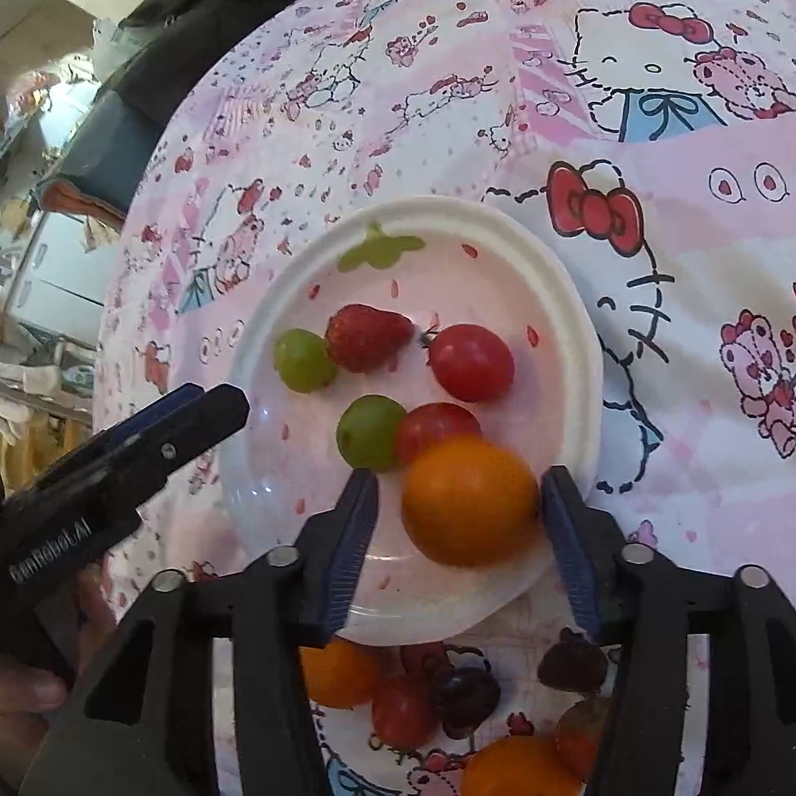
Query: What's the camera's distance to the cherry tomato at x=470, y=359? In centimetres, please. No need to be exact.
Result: 15 centimetres
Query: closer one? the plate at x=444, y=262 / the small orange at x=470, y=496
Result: The small orange
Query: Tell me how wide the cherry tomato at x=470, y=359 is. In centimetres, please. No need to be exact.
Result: 3 centimetres
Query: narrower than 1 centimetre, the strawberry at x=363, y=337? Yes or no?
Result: No
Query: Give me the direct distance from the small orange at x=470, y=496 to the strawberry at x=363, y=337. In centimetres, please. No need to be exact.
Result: 10 centimetres
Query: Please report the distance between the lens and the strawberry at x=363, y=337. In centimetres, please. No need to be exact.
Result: 18 centimetres
